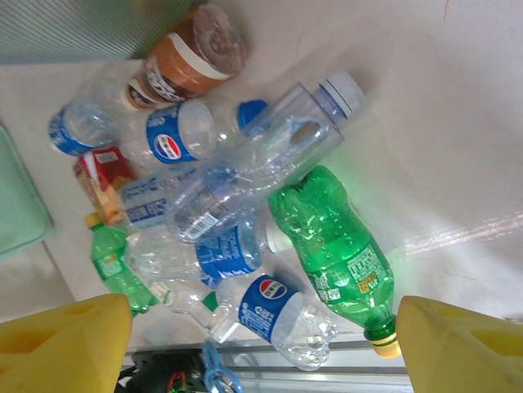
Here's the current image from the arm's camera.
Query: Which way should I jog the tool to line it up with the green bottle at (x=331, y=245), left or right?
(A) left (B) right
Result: (B) right
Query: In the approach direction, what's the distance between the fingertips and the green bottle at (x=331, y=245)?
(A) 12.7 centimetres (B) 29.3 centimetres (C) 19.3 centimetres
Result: (A) 12.7 centimetres
